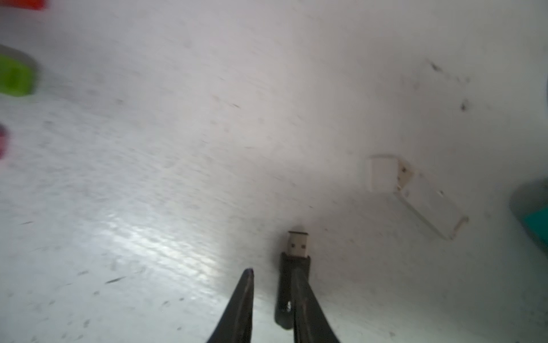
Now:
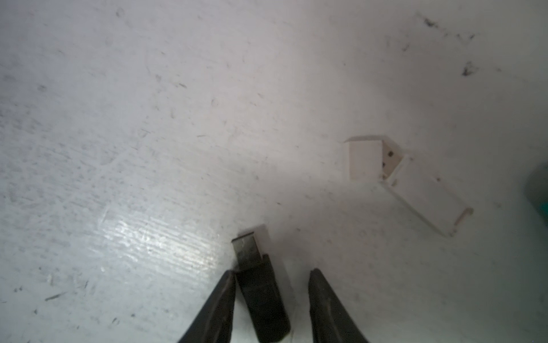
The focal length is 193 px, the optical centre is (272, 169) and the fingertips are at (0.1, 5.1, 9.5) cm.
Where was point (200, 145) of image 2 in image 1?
[248, 155]
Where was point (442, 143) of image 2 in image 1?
[444, 163]
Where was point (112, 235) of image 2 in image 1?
[169, 229]
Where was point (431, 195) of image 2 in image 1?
[436, 205]
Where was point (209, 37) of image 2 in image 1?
[259, 68]
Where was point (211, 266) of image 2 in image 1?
[252, 258]
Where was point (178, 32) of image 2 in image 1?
[235, 63]
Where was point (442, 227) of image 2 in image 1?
[444, 231]
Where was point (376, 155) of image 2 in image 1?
[392, 171]
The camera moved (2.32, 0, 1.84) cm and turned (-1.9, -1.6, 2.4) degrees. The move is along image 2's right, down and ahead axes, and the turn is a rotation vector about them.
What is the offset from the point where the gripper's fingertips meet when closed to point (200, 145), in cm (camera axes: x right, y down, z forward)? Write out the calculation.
In image 1: (248, 155)
Lens distortion: small
Corrected for the turn = (248, 155) rotated by (1.9, 1.6, -2.4) degrees = (253, 150)
Disparity in x = 253 - 200 = 53 px
Pixels from centre = 253 - 272 = -19 px
Depth = (focal length * move right - pixels from centre * move ahead) / disparity = (193 * 2.32 - (-19) * 1.84) / 53 = (447.76 - (-34.96)) / 53 = 482.72 / 53 = 9.1 cm
Right of the camera = (x - centre x) * depth / focal length = (200 - 272) * 9.1 / 193 = -3.4 cm
Down from the camera = (y - centre y) * depth / focal length = (145 - 169) * 9.1 / 193 = -1.1 cm
From the fingertips = (right, down, depth) - fingertips = (-3.4, -1.1, 9.1) - (0.1, 5.1, 9.5) = (-3.5, -6.2, -0.4) cm
Would closing now pinch that exact spot? no
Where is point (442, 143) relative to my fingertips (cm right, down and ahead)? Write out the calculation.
In image 1: (444, 163)
Lens distortion: small
Corrected for the turn = (444, 163) rotated by (1.9, 1.6, -2.4) degrees = (454, 149)
Disparity in x = 454 - 442 = 12 px
Pixels from centre = 454 - 272 = 182 px
Depth = (focal length * move right - pixels from centre * move ahead) / disparity = (193 * 2.32 - 182 * 1.84) / 12 = (447.76 - 334.88) / 12 = 112.88 / 12 = 9.4 cm
Right of the camera = (x - centre x) * depth / focal length = (442 - 272) * 9.4 / 193 = 8.3 cm
Down from the camera = (y - centre y) * depth / focal length = (143 - 169) * 9.4 / 193 = -1.3 cm
From the fingertips = (right, down, depth) - fingertips = (8.3, -1.3, 9.4) - (0.1, 5.1, 9.5) = (8.2, -6.4, -0.1) cm
Would closing now pinch that exact spot? no
